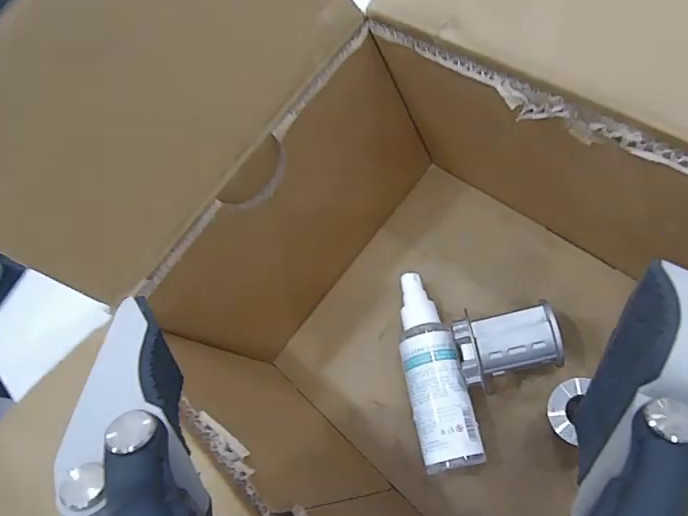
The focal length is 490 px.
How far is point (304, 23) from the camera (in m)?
0.271
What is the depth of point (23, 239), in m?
0.226
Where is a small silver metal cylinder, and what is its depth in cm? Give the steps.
Position in the image: (526, 337)
Edges: (461, 355), (559, 329)
Apparent span = sqrt((559 - 461)^2 + (355 - 329)^2) = 101 px
Physical span ≈ 6.4 cm
Depth = focal length * physical span / apparent span = 490 * 6.4 / 101 = 31.0 cm
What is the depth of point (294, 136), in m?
0.294
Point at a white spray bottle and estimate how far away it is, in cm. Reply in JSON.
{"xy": [450, 440], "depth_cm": 29.7}
